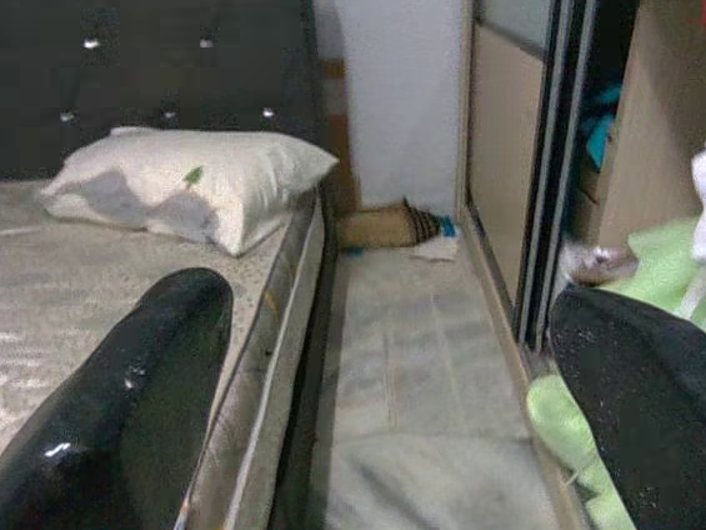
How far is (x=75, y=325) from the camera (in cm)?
84.1

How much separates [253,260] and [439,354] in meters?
0.580

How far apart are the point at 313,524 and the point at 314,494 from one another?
0.206 feet

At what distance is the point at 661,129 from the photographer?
0.927 meters

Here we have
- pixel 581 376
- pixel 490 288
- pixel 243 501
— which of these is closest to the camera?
pixel 581 376

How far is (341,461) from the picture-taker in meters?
1.052

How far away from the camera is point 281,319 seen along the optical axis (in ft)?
2.955

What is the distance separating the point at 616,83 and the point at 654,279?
455 mm

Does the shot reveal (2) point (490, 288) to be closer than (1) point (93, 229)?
No

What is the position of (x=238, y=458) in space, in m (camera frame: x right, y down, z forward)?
(-0.146, 0.245, 0.646)

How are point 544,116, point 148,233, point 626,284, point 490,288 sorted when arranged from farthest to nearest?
point 490,288 → point 148,233 → point 544,116 → point 626,284

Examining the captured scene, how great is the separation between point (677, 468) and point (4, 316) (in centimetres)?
104.6

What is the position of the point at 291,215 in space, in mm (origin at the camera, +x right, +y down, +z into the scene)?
(-138, -111, 1151)

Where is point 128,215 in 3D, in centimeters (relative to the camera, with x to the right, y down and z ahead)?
(-50.5, -11.1, 115.0)

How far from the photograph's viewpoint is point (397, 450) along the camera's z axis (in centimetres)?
106.4

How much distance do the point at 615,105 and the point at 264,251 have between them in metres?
0.746

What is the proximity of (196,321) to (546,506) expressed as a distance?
1030mm

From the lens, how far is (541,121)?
963 mm

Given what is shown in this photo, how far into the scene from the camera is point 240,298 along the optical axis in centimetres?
87.6

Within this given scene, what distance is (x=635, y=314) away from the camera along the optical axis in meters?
0.080

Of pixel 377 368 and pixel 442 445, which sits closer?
pixel 442 445

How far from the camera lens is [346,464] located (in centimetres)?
104.8

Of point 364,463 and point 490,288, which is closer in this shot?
point 364,463
